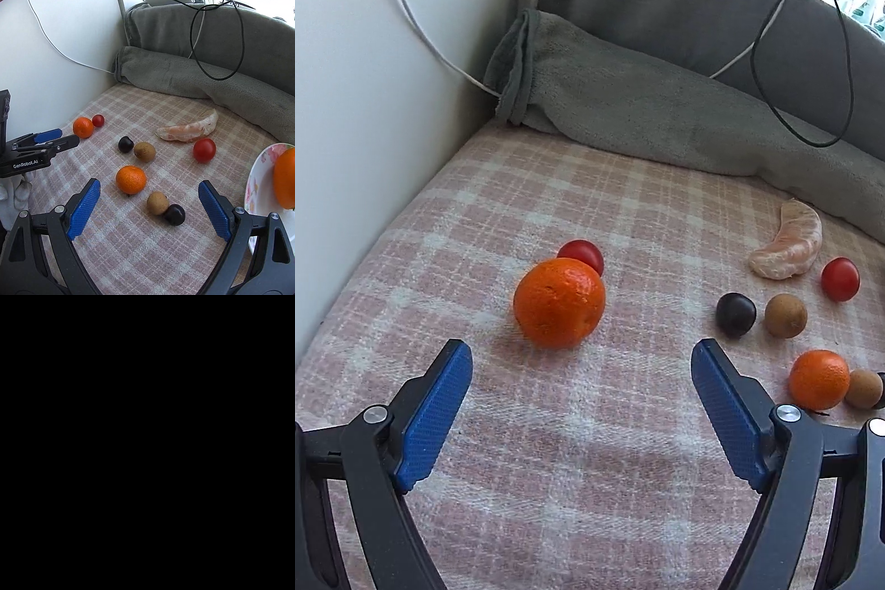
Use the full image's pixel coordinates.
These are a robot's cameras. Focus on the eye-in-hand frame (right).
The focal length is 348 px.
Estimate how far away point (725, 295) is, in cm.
18.2
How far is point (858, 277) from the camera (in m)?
0.20
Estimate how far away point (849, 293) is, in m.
0.20
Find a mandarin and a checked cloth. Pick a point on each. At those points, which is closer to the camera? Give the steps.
Mandarin: pixel (560, 301), depth: about 13.6 cm
Checked cloth: pixel (588, 496), depth: about 11.0 cm
Comparison: 11.0 < 13.6
Closer to the camera: checked cloth
